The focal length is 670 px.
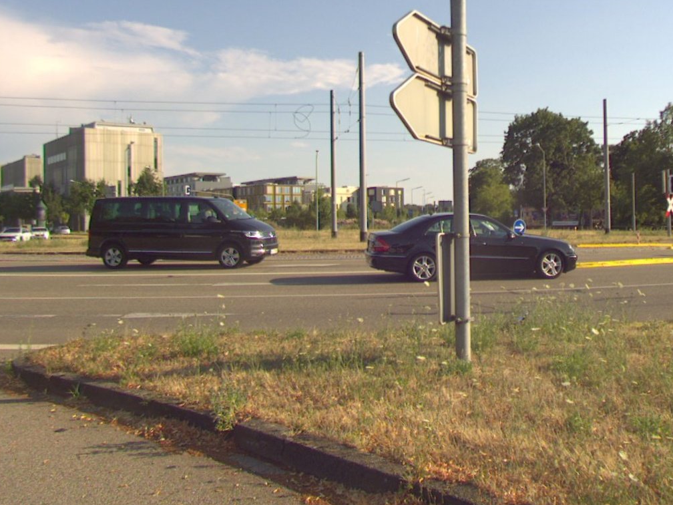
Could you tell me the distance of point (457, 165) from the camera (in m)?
5.65

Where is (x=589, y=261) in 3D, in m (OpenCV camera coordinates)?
(6.65, 0.24, 16.90)

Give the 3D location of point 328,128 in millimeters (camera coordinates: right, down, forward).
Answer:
(-410, -7158, 39487)

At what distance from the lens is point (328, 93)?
39.4 m

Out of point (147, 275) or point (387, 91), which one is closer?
point (387, 91)

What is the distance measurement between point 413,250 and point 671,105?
210ft

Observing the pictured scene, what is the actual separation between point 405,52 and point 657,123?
7057 cm

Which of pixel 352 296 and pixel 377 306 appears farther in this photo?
pixel 352 296

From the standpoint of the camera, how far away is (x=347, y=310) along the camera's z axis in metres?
10.3

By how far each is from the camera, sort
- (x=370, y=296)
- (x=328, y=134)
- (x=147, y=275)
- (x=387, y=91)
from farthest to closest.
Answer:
(x=328, y=134) → (x=147, y=275) → (x=370, y=296) → (x=387, y=91)

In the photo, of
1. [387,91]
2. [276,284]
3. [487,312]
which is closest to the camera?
[387,91]

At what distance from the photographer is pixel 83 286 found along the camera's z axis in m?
14.5

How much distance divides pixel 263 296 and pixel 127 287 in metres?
3.39

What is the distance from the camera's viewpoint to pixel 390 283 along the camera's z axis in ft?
44.2

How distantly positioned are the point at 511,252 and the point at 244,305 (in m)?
6.07

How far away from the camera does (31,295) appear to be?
42.9 feet

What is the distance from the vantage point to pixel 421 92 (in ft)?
17.5

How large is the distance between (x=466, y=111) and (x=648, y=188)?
67709 millimetres

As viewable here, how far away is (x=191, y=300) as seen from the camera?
37.9 feet

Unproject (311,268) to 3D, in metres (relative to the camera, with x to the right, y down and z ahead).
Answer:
(-0.60, 0.38, 17.22)

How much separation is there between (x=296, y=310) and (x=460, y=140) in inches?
208

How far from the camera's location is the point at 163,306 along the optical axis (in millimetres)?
10968

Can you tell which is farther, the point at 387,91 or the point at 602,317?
the point at 602,317
